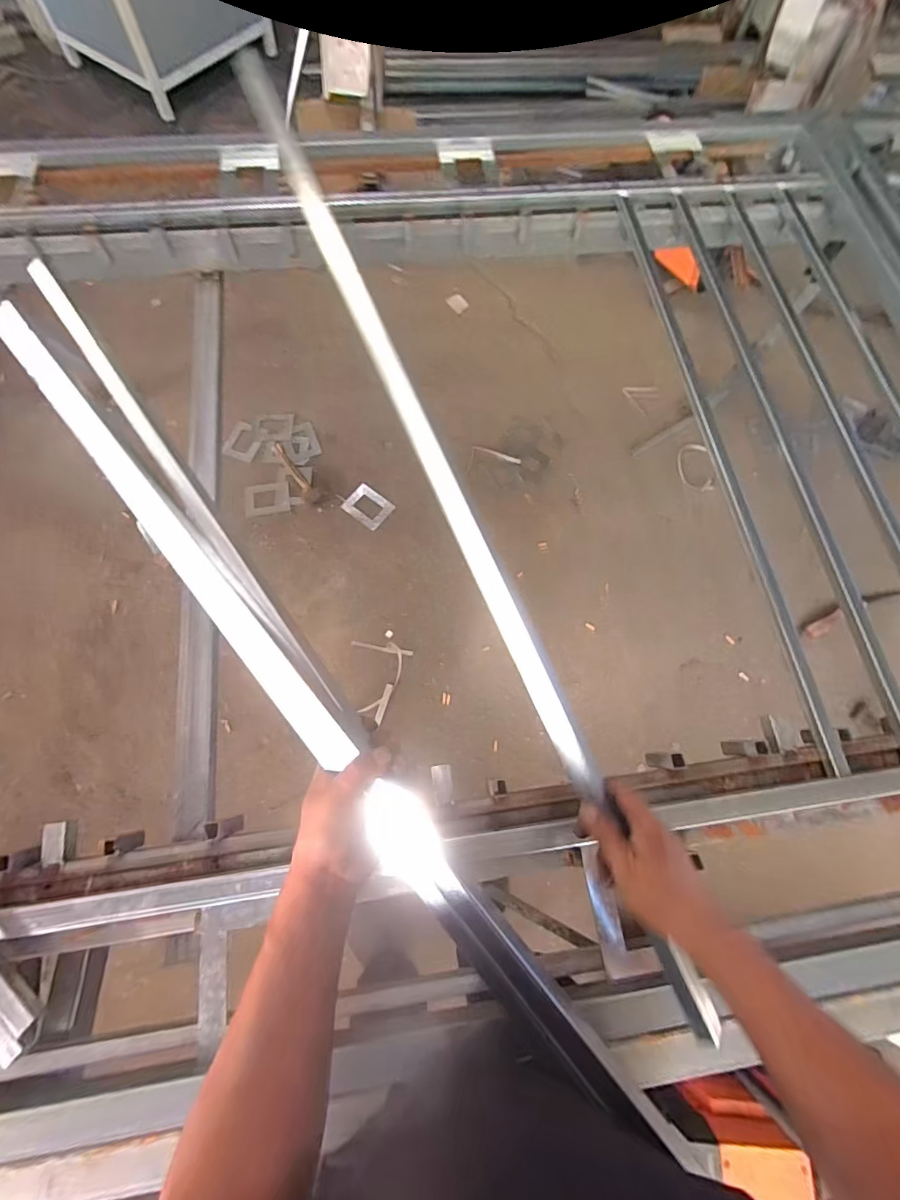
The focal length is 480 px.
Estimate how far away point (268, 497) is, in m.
1.662
